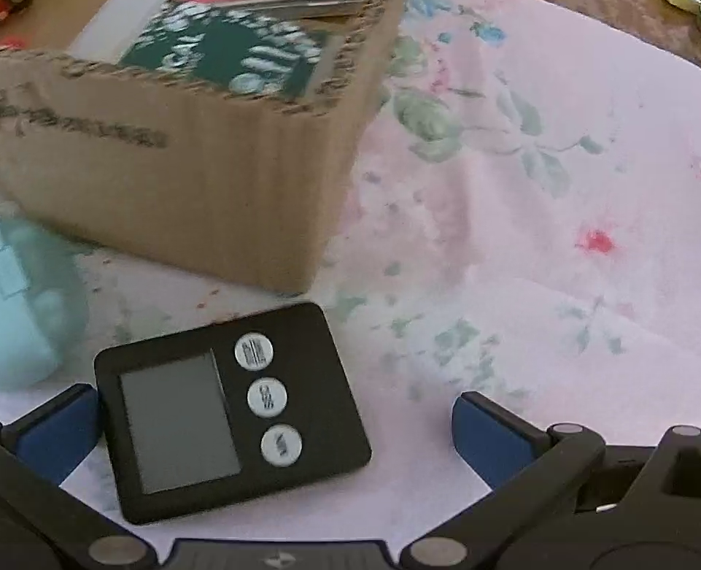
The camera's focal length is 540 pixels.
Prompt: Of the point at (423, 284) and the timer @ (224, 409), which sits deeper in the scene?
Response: the point at (423, 284)

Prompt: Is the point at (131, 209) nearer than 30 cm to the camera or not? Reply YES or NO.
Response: YES

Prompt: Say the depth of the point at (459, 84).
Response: 23.2 cm

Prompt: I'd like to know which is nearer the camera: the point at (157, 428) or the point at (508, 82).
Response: the point at (157, 428)

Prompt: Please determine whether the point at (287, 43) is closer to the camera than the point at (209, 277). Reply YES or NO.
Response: YES

